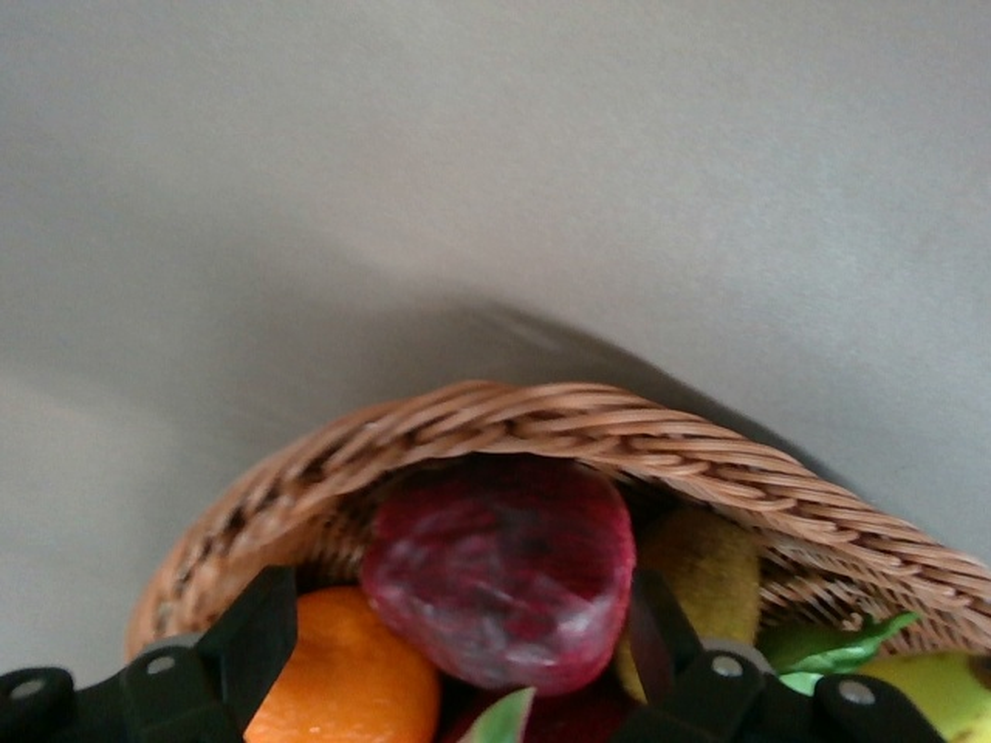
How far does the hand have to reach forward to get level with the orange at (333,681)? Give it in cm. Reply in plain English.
2.0 cm from the fingertips.
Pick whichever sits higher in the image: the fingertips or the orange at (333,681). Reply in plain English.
The fingertips are higher in the image.
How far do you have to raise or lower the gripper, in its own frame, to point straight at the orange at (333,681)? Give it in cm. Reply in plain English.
Shift 3.5 cm down to line up.
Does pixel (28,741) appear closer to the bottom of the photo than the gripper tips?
Yes.
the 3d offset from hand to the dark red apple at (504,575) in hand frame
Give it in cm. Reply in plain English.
1.1 cm to the right, 1.0 cm up and 0.4 cm back in the hand's frame.
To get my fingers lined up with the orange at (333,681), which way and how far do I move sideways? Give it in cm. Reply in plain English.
4.2 cm to the left to line up with the orange at (333,681).
